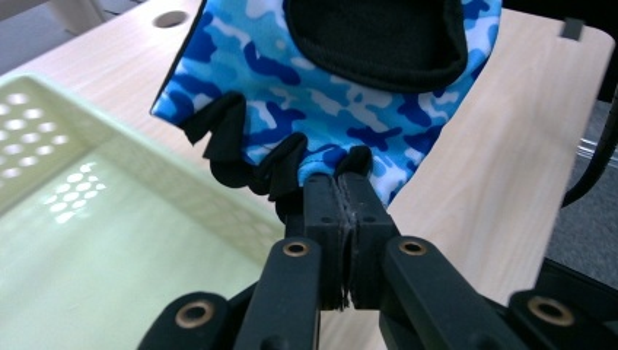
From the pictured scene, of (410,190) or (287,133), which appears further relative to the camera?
(410,190)

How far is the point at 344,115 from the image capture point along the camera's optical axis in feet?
0.38

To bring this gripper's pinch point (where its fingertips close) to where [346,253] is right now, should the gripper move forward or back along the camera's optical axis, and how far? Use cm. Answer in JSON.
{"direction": "back", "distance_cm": 3.8}

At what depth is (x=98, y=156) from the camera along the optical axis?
29.7 centimetres

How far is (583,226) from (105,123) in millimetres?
1169

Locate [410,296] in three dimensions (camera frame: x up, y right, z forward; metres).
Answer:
(-0.022, 0.018, 0.057)

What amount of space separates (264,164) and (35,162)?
0.28 metres

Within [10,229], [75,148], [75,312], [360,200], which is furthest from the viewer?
[75,148]

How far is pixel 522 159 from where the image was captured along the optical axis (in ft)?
0.87

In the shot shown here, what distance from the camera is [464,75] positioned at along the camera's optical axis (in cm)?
12.4

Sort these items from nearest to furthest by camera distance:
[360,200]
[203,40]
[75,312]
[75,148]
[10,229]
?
[360,200]
[203,40]
[75,312]
[10,229]
[75,148]

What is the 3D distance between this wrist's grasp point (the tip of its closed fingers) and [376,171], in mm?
19

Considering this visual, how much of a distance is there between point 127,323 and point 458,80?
0.24 metres

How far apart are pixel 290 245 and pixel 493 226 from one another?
0.22 metres

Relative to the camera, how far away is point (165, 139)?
30.6 centimetres

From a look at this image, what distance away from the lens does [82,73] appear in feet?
1.25

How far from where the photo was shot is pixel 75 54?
1.332 ft

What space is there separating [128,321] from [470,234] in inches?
9.62

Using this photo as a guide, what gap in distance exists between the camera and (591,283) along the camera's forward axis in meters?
0.32

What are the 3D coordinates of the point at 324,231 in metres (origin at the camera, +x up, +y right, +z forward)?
(-0.013, 0.004, 0.074)

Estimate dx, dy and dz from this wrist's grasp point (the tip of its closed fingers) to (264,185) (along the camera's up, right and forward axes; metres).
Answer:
(0.004, -0.026, 0.001)

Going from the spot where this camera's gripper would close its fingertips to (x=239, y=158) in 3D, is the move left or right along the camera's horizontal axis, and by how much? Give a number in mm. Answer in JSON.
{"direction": "left", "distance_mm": 34}

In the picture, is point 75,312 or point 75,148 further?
point 75,148

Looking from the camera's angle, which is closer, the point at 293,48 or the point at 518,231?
the point at 293,48

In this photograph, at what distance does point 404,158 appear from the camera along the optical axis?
137 millimetres

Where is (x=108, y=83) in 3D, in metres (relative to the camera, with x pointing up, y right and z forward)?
(0.106, -0.234, 0.366)
